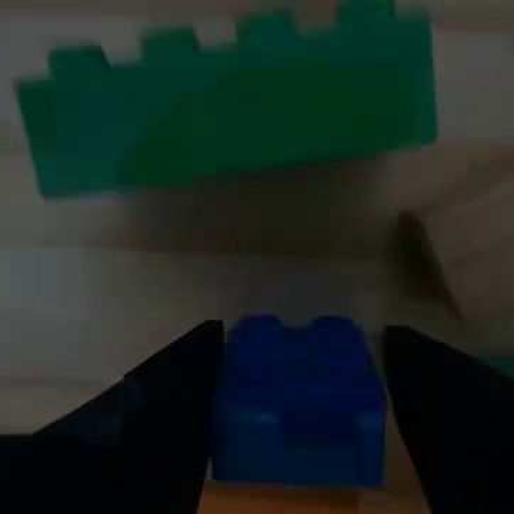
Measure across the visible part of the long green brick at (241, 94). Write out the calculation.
Real size ≈ 6.4 cm
Edge pixels: (24, 128), (433, 65)
Size in pixels = √((433 − 24)² + (128 − 65)²) = 414 px
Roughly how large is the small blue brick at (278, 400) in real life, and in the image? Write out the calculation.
Real size ≈ 2.9 cm
Edge pixels: (215, 398), (386, 404)
Size in pixels = √((386 − 215)² + (404 − 398)²) = 171 px
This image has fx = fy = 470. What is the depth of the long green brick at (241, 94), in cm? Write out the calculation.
Distance = focal length × real size ÷ size in pixels = 470 × 6.4 ÷ 414 = 7.3 cm
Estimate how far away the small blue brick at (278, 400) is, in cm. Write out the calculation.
Distance = focal length × real size ÷ size in pixels = 470 × 2.9 ÷ 171 = 8.0 cm
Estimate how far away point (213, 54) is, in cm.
7.0
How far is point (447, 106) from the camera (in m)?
0.099
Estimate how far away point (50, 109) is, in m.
0.073
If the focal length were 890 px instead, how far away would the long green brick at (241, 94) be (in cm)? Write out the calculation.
Distance = focal length × real size ÷ size in pixels = 890 × 6.4 ÷ 414 = 13.8 cm
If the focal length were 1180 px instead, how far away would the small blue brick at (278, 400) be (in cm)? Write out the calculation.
Distance = focal length × real size ÷ size in pixels = 1180 × 2.9 ÷ 171 = 20.0 cm
